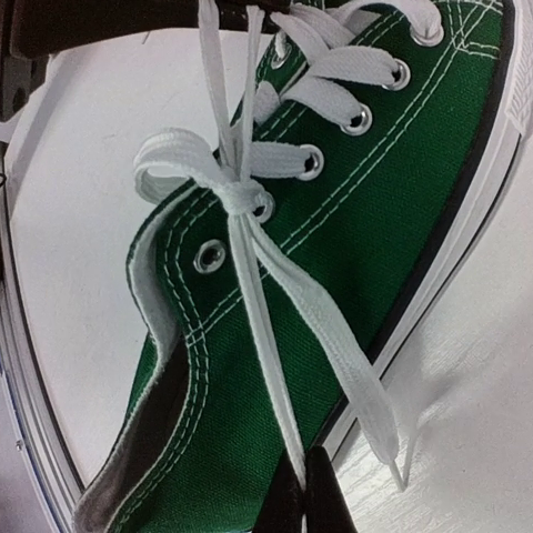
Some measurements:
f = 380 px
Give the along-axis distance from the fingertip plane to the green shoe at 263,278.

2.5 centimetres

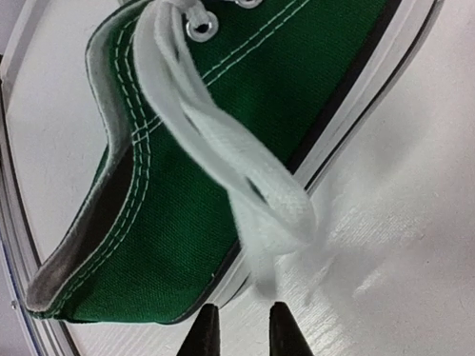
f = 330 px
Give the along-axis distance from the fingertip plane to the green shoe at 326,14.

3.7 centimetres

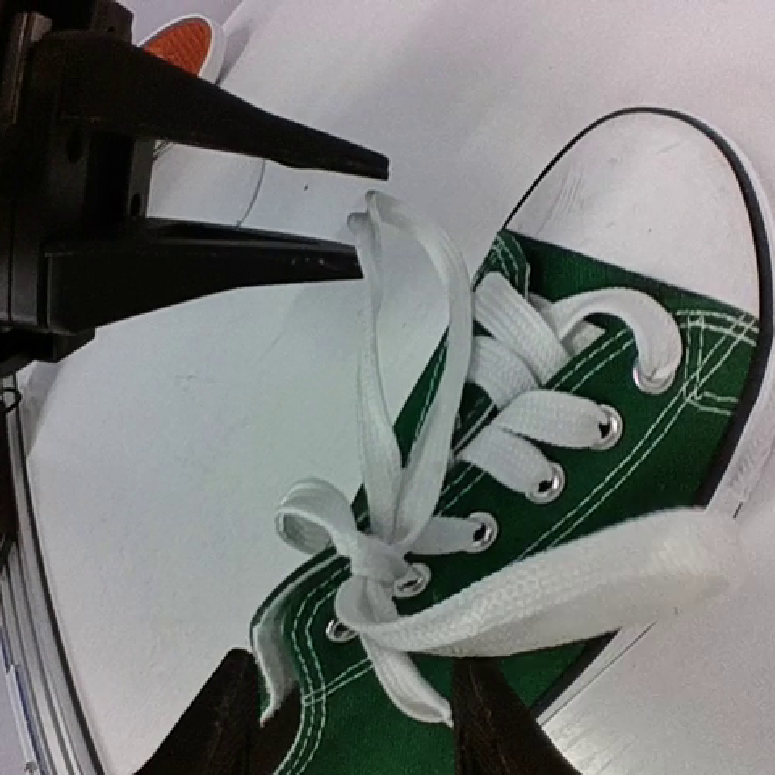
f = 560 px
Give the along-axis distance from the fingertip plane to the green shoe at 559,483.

3.0 centimetres

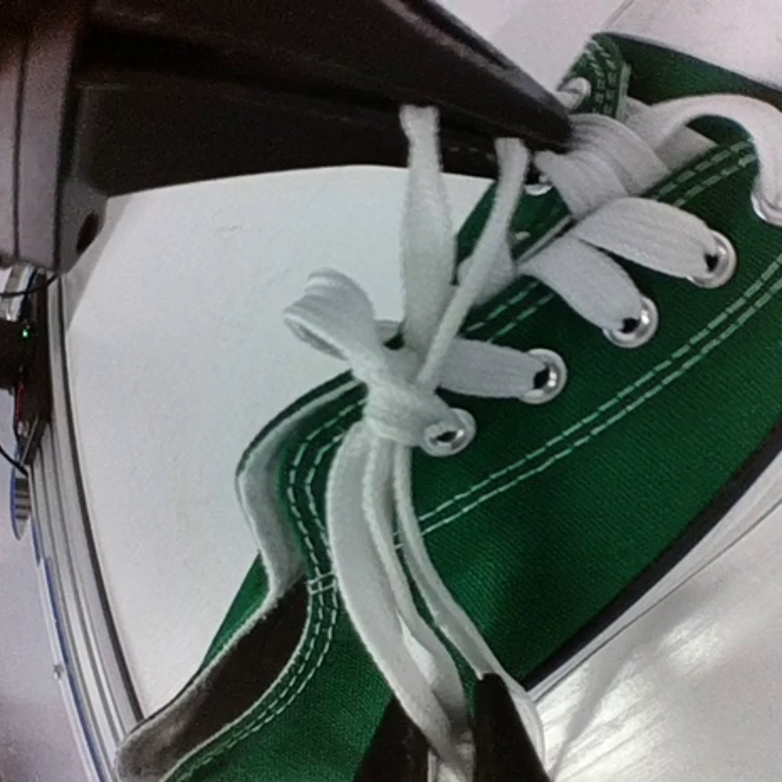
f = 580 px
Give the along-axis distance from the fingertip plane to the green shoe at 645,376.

2.4 centimetres

